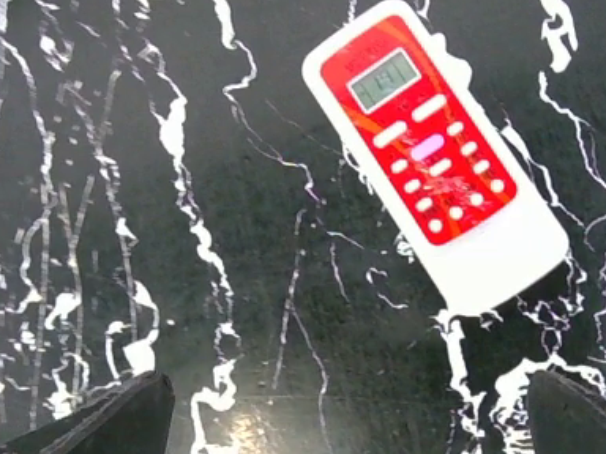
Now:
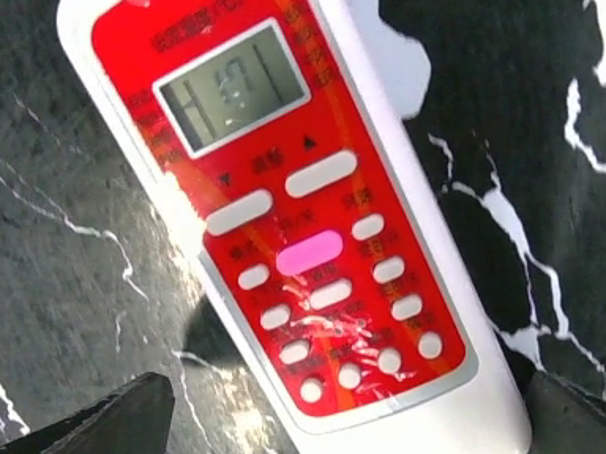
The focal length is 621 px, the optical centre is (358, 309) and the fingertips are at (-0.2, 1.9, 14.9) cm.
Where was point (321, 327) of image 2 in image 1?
[436, 187]
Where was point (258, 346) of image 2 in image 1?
[402, 204]
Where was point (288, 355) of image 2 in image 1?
[420, 206]
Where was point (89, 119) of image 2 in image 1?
[301, 108]
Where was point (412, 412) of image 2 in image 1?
[493, 228]
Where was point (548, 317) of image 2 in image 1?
[545, 194]
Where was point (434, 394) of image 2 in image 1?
[504, 215]
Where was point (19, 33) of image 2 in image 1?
[275, 72]
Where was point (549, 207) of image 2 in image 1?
[537, 132]
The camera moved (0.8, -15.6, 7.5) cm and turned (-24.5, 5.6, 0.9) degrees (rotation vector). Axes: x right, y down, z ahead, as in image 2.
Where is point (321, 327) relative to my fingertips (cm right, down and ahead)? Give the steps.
Match in image 1: (436, 187)
Lens distortion: small
Without the rotation = (436, 187) rotated by (24.5, -5.6, -0.9) degrees = (379, -134)
Shift in y = -134 − 327 = -461 px
Pixels from centre = -134 − 309 = -443 px
Depth = (focal length × move down − pixels from centre × move ahead) ÷ shift = (621 × (-15.6) − (-443) × 7.5) ÷ (-461) = (-9687.6 − (-3322.5)) ÷ (-461) = -6365.1 ÷ (-461) = 13.8 cm
Right of the camera = (x − centre x) × depth ÷ focal length = (321 − 358) × 13.8 ÷ 621 = -0.8 cm
Down from the camera = (y − centre y) × depth ÷ focal length = (327 − 309) × 13.8 ÷ 621 = 0.4 cm
Offset = (right, down, depth) − fingertips = (-0.8, 0.4, 13.8) − (-0.2, 1.9, 14.9) = (-0.6, -1.5, -1.1) cm
Between the fingers? no
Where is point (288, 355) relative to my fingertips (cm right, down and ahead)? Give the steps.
Match in image 1: (420, 206)
Lens distortion: small
Without the rotation = (420, 206) rotated by (24.5, -5.6, -0.9) degrees = (360, -108)
Shift in y = -108 − 355 = -463 px
Pixels from centre = -108 − 309 = -417 px
Depth = (focal length × move down − pixels from centre × move ahead) ÷ shift = (621 × (-15.6) − (-417) × 7.5) ÷ (-463) = (-9687.6 − (-3127.5)) ÷ (-463) = -6560.1 ÷ (-463) = 14.2 cm
Right of the camera = (x − centre x) × depth ÷ focal length = (288 − 358) × 14.2 ÷ 621 = -1.6 cm
Down from the camera = (y − centre y) × depth ÷ focal length = (355 − 309) × 14.2 ÷ 621 = 1.1 cm
Offset = (right, down, depth) − fingertips = (-1.6, 1.1, 14.2) − (-0.2, 1.9, 14.9) = (-1.4, -0.8, -0.7) cm
Between the fingers? maybe
